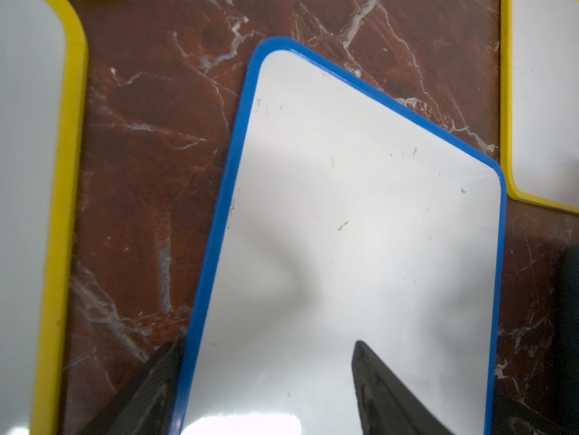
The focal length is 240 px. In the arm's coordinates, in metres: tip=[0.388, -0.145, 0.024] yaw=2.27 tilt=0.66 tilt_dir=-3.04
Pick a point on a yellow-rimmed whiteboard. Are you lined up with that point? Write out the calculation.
Yellow-rimmed whiteboard: at (538, 169)
Spot straight below the gripper: (251, 341)
Error right in the picture ≈ 0.259 m
Error up in the picture ≈ 0.095 m
Picture right, in the arm's axes = (cos(yaw), sin(yaw)) = (cos(2.27), sin(2.27)) = (-0.644, 0.765)
Picture up, in the arm's axes = (-sin(yaw), cos(yaw)) = (-0.765, -0.644)
Move = error right * picture right + error up * picture up = 0.259 * (-0.644, 0.765) + 0.095 * (-0.765, -0.644) = (-0.239, 0.137) m
New position = tip + move = (0.388, -0.145) + (-0.239, 0.137) = (0.149, -0.008) m
Distance to move = sqrt((-0.239)^2 + 0.137^2) = 0.275 m
Lined up (within 0.02 m)? 0.275 >= 0.02, so no
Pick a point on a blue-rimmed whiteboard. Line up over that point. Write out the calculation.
Blue-rimmed whiteboard: at (355, 245)
Spot straight below the gripper: (251, 341)
Error right in the picture ≈ 0.059 m
Error up in the picture ≈ 0.038 m
Picture right, in the arm's axes = (cos(yaw), sin(yaw)) = (cos(2.27), sin(2.27)) = (-0.644, 0.765)
Picture up, in the arm's axes = (-sin(yaw), cos(yaw)) = (-0.765, -0.644)
Move = error right * picture right + error up * picture up = 0.059 * (-0.644, 0.765) + 0.038 * (-0.765, -0.644) = (-0.067, 0.021) m
New position = tip + move = (0.388, -0.145) + (-0.067, 0.021) = (0.321, -0.124) m
Distance to move = sqrt((-0.067)^2 + 0.021^2) = 0.070 m
Lined up already (within 0.02 m)? 0.070 >= 0.02, so no
